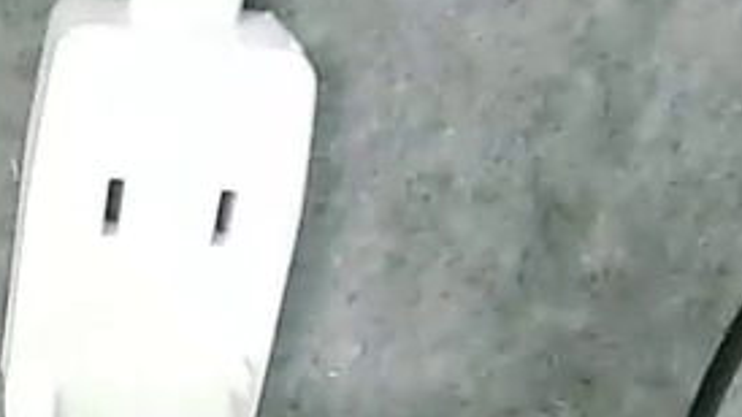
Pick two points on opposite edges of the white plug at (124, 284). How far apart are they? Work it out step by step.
Actual span: about 3.1 cm
Endpoints: (14, 266), (279, 310)
Span in the image = sqrt((279 - 14)^2 + (310 - 266)^2) = 269 px
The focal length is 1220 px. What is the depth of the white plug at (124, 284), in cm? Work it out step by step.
Depth = focal length * actual span / span in the image = 1220 * 3.1 / 269 = 14.1 cm
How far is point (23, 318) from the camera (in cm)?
14.0
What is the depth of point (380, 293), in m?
0.158
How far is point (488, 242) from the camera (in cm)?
15.7
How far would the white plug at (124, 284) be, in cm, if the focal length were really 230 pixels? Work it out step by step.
Depth = focal length * actual span / span in the image = 230 * 3.1 / 269 = 2.7 cm
